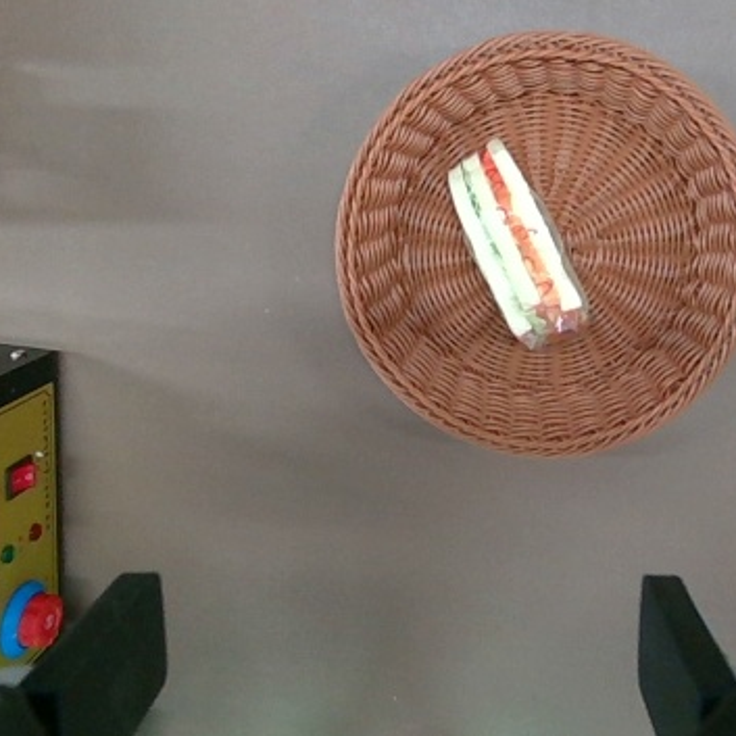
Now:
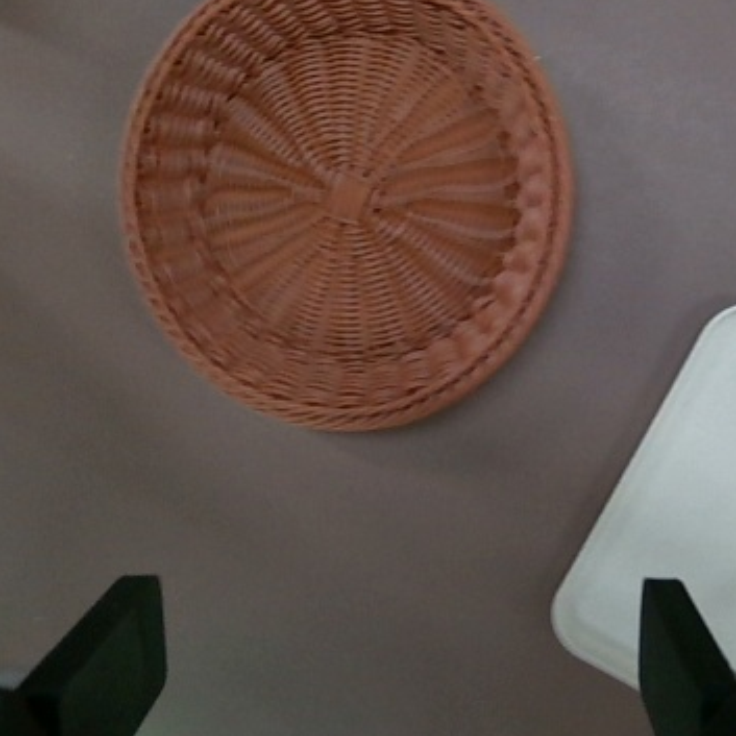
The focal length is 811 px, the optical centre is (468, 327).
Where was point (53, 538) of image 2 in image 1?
[382, 631]
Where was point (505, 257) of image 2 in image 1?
[695, 243]
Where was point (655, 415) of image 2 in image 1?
out of view
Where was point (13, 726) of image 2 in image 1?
on the gripper
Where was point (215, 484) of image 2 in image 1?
[509, 528]
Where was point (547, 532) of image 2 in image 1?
out of view
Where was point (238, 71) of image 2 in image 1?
[402, 180]
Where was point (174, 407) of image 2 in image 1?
[447, 481]
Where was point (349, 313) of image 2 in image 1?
[578, 344]
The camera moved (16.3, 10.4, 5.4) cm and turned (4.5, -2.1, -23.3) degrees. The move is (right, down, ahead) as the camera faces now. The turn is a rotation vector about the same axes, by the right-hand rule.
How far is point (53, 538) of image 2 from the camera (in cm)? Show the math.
Same point in image 1: (382, 631)
Lens distortion: small
With the camera's turn undone = (382, 631) rotated by (-4.5, 2.1, 23.3) degrees = (280, 647)
Parallax in x = 280 − 53 = 227 px
Pixels from centre = 280 − 468 = -188 px
Depth = (focal length × move right − pixels from centre × move ahead) / parallax = (811 × 16.3 − (-188) × 5.4) / 227 = (13219.3 − (-1015.2)) / 227 = 14234.5 / 227 = 62.7 cm
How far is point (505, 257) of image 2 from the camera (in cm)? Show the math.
Same point in image 1: (695, 243)
Lens distortion: small
With the camera's turn undone = (695, 243) rotated by (-4.5, 2.1, 23.3) degrees = (729, 408)
Parallax in x = 729 − 505 = 224 px
Pixels from centre = 729 − 468 = 261 px
Depth = (focal length × move right − pixels from centre × move ahead) / parallax = (811 × 16.3 − 261 × 5.4) / 224 = (13219.3 − 1409.4) / 224 = 11809.9 / 224 = 52.7 cm
